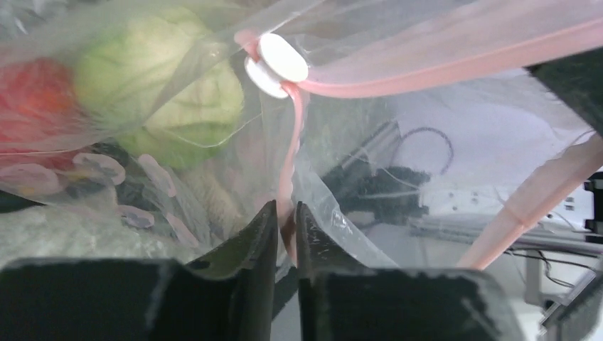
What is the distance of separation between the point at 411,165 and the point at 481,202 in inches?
4.21

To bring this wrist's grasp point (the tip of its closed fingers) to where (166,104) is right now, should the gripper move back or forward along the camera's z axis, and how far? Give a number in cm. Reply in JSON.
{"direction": "forward", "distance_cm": 2.6}

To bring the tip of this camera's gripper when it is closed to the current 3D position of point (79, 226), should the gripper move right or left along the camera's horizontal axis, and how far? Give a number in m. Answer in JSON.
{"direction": "left", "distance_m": 0.178}

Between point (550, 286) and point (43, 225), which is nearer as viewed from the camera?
point (43, 225)

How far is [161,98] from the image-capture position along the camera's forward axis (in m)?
0.173

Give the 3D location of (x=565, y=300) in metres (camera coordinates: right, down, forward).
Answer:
(0.458, 0.221, 0.524)

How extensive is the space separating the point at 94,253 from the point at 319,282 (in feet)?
0.971

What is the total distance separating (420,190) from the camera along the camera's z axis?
462 millimetres

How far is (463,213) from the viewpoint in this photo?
433 millimetres

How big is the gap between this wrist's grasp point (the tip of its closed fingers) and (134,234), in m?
0.208

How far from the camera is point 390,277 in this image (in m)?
0.033

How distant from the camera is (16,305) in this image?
0.031m

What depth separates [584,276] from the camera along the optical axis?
1.751ft

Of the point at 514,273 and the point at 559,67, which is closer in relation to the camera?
the point at 559,67

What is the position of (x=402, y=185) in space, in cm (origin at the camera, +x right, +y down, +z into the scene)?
(15.6, 2.1, 47.3)

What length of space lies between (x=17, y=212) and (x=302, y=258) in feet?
0.833

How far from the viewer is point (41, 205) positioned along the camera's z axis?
23.2cm

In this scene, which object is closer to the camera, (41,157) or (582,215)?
(41,157)

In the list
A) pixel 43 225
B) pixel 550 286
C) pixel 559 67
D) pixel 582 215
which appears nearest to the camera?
pixel 559 67

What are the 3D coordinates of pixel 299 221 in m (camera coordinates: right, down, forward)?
(-0.001, 0.018, 0.116)

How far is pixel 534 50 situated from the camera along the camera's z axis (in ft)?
0.229

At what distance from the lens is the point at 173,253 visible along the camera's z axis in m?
0.314

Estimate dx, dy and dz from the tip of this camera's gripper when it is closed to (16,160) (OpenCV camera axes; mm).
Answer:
(-162, -25, 31)

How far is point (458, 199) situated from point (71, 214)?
454 millimetres

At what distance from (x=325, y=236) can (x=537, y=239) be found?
0.767 m

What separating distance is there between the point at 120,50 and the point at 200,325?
17.7 cm

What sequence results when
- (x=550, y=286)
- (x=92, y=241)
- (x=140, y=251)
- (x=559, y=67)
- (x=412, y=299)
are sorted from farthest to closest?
(x=550, y=286), (x=140, y=251), (x=92, y=241), (x=559, y=67), (x=412, y=299)
